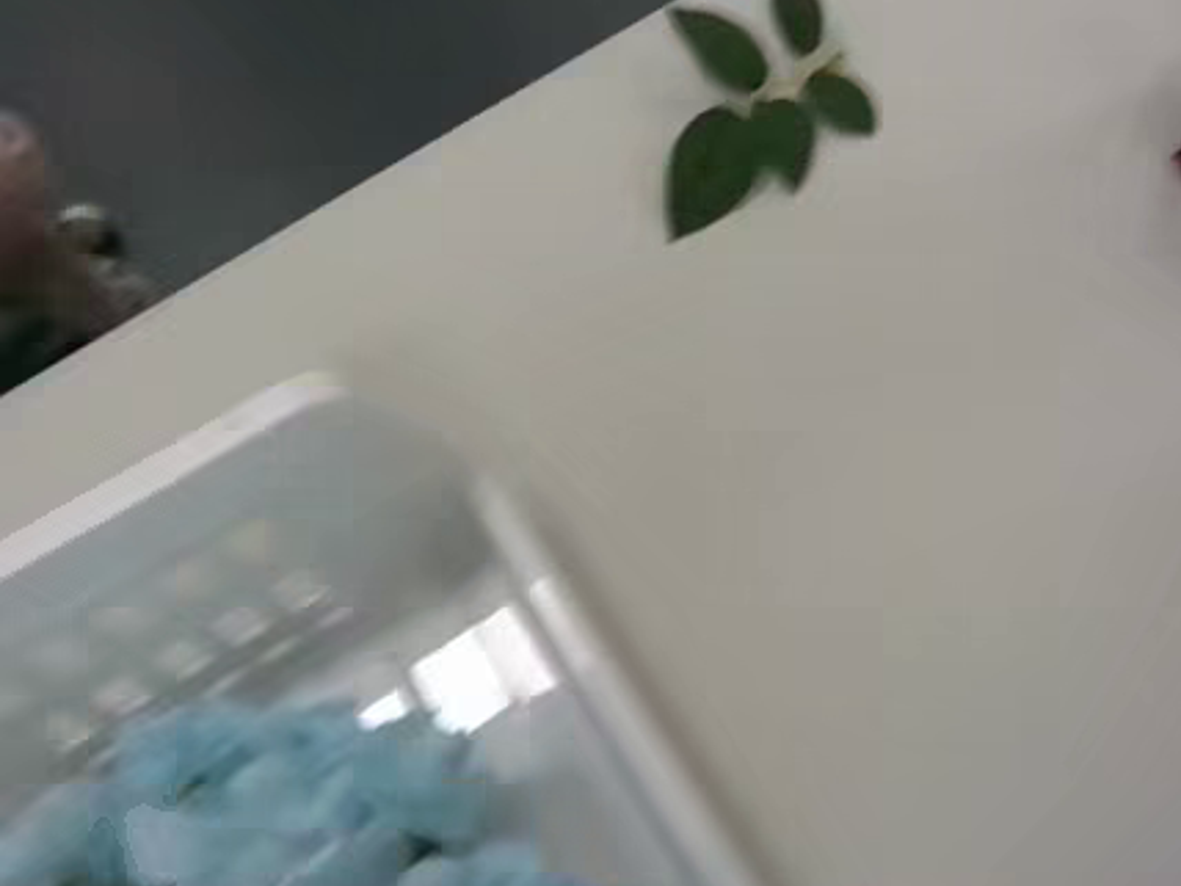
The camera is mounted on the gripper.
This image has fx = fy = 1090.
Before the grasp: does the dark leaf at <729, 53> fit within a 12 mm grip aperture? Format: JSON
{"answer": false}
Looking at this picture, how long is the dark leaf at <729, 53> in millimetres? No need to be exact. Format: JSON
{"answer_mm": 55}
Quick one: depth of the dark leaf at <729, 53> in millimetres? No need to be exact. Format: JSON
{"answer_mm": 546}
